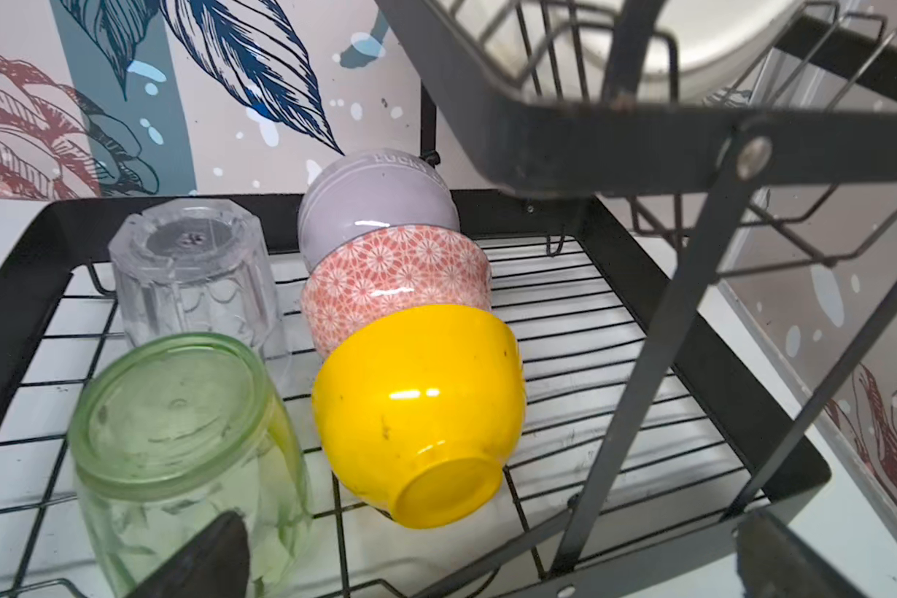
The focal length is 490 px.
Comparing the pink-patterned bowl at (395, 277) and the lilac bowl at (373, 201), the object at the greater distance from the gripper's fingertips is the lilac bowl.
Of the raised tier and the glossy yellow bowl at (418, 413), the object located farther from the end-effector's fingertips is the glossy yellow bowl.
